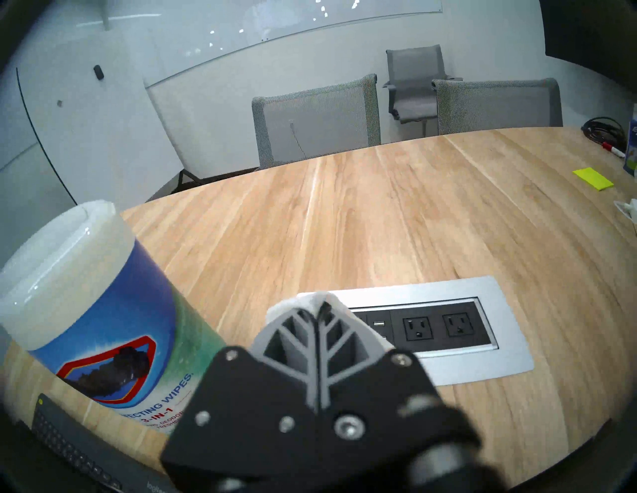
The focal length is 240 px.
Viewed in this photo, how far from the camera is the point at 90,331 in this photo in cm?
10.2

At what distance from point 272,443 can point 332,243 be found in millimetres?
347

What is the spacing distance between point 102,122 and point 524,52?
11.822 feet

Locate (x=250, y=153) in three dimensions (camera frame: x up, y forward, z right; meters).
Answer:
(0.903, 2.454, -0.669)

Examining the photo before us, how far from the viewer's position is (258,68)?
196.2 cm

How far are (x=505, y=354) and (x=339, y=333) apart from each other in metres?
0.219

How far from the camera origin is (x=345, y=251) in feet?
1.201

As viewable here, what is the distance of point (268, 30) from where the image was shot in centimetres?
177.0

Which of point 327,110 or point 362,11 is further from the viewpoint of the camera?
point 362,11

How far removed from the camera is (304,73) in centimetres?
198.0

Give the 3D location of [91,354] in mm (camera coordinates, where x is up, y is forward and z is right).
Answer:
(-61, 104, -119)

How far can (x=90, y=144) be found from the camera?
56.13 inches

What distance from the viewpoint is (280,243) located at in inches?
16.36

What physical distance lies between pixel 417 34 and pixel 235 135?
187.7cm

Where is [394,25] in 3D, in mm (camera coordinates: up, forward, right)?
(1764, 1693, 646)

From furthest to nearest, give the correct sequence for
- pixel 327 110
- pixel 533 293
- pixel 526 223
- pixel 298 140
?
pixel 298 140 → pixel 327 110 → pixel 526 223 → pixel 533 293

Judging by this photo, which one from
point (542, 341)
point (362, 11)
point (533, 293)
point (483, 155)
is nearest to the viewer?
point (542, 341)

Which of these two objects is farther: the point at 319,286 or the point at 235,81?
the point at 235,81

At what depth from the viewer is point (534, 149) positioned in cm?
48.9

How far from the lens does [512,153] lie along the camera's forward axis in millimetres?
492

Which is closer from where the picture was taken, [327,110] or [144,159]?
[327,110]

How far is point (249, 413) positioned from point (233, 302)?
302 mm

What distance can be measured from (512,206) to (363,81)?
573 millimetres
